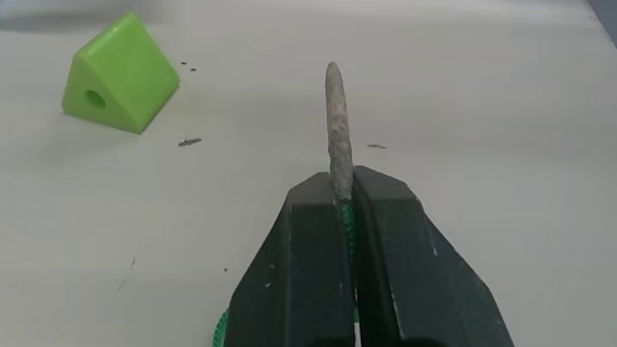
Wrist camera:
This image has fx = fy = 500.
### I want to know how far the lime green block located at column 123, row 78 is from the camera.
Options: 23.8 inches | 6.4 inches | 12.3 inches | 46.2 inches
6.4 inches

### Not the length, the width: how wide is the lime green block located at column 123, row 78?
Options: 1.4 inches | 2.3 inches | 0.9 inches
1.4 inches

